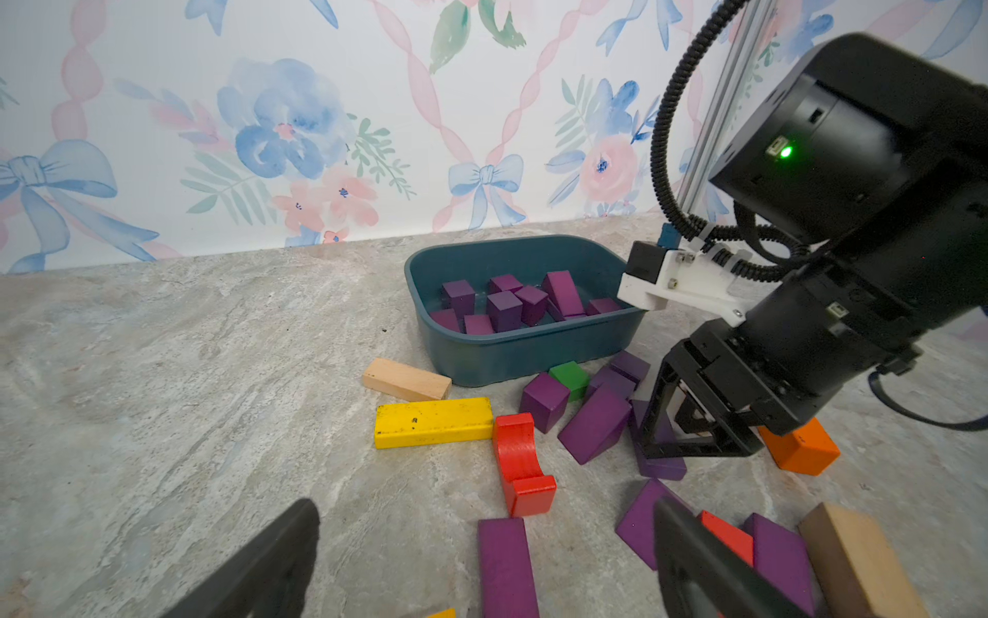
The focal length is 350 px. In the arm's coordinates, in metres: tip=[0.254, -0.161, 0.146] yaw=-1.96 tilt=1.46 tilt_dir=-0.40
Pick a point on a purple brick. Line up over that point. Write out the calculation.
Purple brick: at (509, 597)
Spot straight below the gripper: below the image
Error right in the image: about 0.020 m
Error up in the image: about 0.023 m
Image right, in the arm's axes = (cos(yaw), sin(yaw)) = (cos(-1.96), sin(-1.96)) = (-0.379, -0.925)
Image up, in the arm's axes = (-sin(yaw), cos(yaw)) = (0.925, -0.379)
Move = error right * image right + error up * image up = 0.020 * (-0.379, -0.925) + 0.023 * (0.925, -0.379) = (0.014, -0.027) m
Goal = tip + move = (0.254, -0.161) + (0.014, -0.027) = (0.268, -0.188) m
Length of the move = sqrt(0.014^2 + (-0.027)^2) = 0.030 m
Lined up already (within 0.02 m)? 0.030 >= 0.02, so no
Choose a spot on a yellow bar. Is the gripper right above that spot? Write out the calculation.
Yellow bar: at (417, 423)
Spot straight below the gripper: below the image
Error right in the image: about -0.045 m
Error up in the image: about 0.124 m
Image right, in the arm's axes = (cos(yaw), sin(yaw)) = (cos(-1.96), sin(-1.96)) = (-0.379, -0.925)
Image up, in the arm's axes = (-sin(yaw), cos(yaw)) = (0.925, -0.379)
Move = error right * image right + error up * image up = -0.045 * (-0.379, -0.925) + 0.124 * (0.925, -0.379) = (0.132, -0.005) m
Goal = tip + move = (0.254, -0.161) + (0.132, -0.005) = (0.386, -0.166) m
Length of the move = sqrt(0.132^2 + (-0.005)^2) = 0.132 m
Lined up (within 0.02 m)? 0.132 >= 0.02, so no
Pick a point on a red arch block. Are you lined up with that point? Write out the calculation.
Red arch block: at (530, 487)
Spot straight below the gripper: below the image
Error right in the image: about 0.034 m
Error up in the image: about 0.072 m
Image right, in the arm's axes = (cos(yaw), sin(yaw)) = (cos(-1.96), sin(-1.96)) = (-0.379, -0.925)
Image up, in the arm's axes = (-sin(yaw), cos(yaw)) = (0.925, -0.379)
Move = error right * image right + error up * image up = 0.034 * (-0.379, -0.925) + 0.072 * (0.925, -0.379) = (0.054, -0.059) m
Goal = tip + move = (0.254, -0.161) + (0.054, -0.059) = (0.308, -0.220) m
Length of the move = sqrt(0.054^2 + (-0.059)^2) = 0.080 m
Lined up (within 0.02 m)? 0.080 >= 0.02, so no
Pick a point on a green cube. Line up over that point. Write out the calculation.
Green cube: at (574, 378)
Spot straight below the gripper: below the image
Error right in the image: about 0.087 m
Error up in the image: about 0.177 m
Image right, in the arm's axes = (cos(yaw), sin(yaw)) = (cos(-1.96), sin(-1.96)) = (-0.379, -0.925)
Image up, in the arm's axes = (-sin(yaw), cos(yaw)) = (0.925, -0.379)
Move = error right * image right + error up * image up = 0.087 * (-0.379, -0.925) + 0.177 * (0.925, -0.379) = (0.131, -0.148) m
Goal = tip + move = (0.254, -0.161) + (0.131, -0.148) = (0.385, -0.309) m
Length of the move = sqrt(0.131^2 + (-0.148)^2) = 0.198 m
Lined up already (within 0.02 m)? 0.198 >= 0.02, so no
